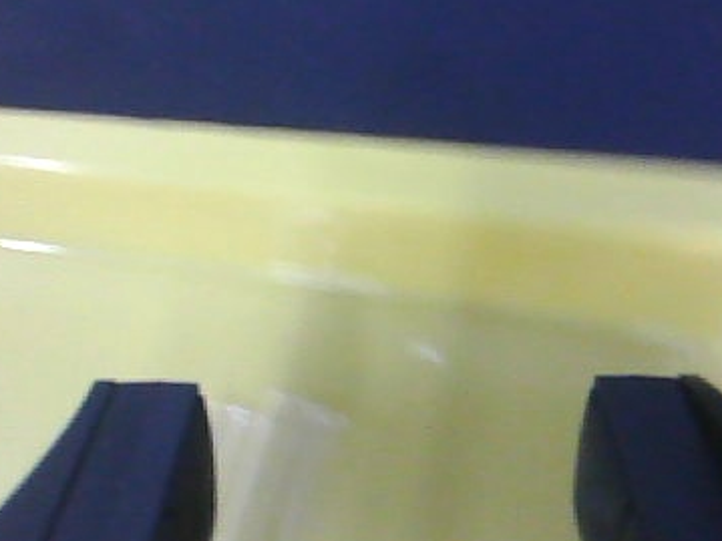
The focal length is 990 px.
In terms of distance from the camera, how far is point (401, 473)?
0.706 feet

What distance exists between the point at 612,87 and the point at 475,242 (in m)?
0.056

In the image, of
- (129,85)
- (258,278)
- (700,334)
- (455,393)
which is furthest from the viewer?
(129,85)

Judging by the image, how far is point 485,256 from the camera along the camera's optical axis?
0.204 meters

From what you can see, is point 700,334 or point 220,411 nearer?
point 700,334

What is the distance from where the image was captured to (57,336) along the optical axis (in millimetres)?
257

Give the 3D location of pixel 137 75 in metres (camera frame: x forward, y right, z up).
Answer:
(0.278, -0.063, 0.055)

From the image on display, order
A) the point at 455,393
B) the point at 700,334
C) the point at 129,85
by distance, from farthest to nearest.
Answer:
1. the point at 129,85
2. the point at 455,393
3. the point at 700,334

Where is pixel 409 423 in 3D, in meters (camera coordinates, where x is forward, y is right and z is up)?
(0.217, 0.011, -0.033)

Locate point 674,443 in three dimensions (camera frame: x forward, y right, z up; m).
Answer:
(0.097, 0.030, -0.017)

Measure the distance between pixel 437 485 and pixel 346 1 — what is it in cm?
12.8

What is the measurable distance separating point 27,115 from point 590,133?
13.4cm

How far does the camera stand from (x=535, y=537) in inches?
7.95

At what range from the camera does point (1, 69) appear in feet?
0.977

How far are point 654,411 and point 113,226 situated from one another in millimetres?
175

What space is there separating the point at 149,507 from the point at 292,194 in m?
0.128

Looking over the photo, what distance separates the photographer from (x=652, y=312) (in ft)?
0.647

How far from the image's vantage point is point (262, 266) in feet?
0.784

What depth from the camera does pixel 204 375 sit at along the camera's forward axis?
238mm

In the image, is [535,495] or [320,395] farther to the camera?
[320,395]

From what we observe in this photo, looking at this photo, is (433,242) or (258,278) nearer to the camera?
(433,242)

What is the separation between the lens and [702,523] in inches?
3.41
